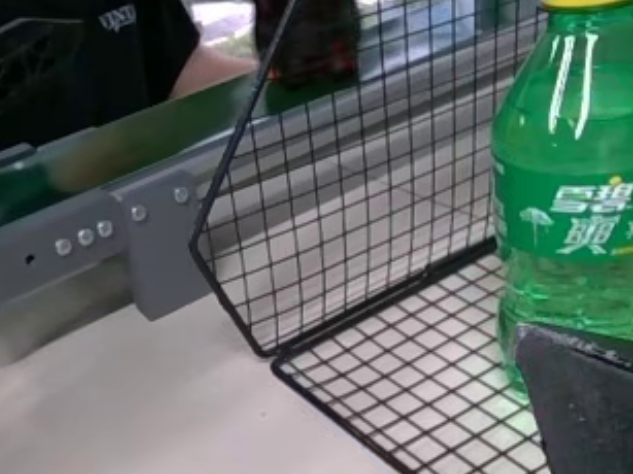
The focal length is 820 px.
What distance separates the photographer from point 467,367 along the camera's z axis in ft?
1.08

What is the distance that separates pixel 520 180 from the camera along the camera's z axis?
267 mm

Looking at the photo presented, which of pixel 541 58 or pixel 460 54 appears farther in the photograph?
pixel 460 54

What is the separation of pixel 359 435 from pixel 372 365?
0.04m

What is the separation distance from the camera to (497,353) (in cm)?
33.7

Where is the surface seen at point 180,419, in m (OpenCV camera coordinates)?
(-0.054, 0.073, 0.316)

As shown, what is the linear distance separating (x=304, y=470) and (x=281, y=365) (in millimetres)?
64

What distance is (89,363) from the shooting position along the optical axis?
35.8 centimetres

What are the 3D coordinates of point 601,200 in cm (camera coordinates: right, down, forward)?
(8.2, -1.0, 25.8)

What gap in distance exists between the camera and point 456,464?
28.3 cm

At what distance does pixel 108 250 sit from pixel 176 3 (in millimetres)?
665

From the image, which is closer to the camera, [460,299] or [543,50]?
[543,50]

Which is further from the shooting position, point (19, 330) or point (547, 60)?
point (19, 330)

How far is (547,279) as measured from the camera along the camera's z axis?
0.913 ft

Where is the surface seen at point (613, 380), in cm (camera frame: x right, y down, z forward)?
(2.9, 1.4, 8.4)

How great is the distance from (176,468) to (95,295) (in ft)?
0.47

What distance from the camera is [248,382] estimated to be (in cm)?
33.3

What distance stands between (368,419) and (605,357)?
0.748 feet

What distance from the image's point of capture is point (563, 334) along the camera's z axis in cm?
9.6

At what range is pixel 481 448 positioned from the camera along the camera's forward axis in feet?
0.95

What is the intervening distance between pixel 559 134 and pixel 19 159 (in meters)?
0.27
